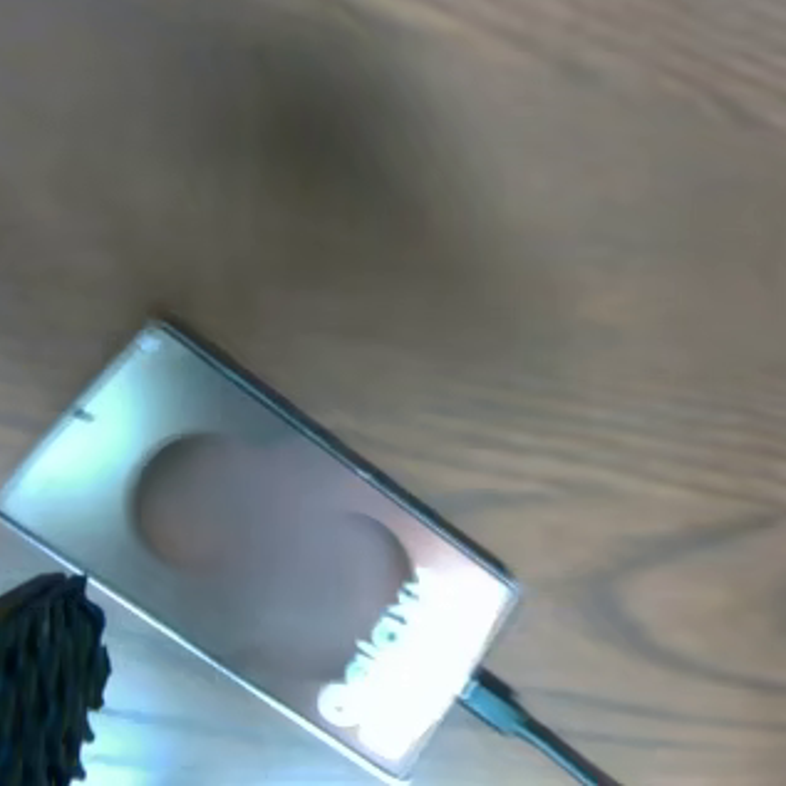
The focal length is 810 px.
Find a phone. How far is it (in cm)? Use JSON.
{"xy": [187, 489], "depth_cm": 27.3}
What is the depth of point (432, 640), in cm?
29.1
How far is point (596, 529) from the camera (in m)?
0.322
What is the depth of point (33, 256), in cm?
27.0
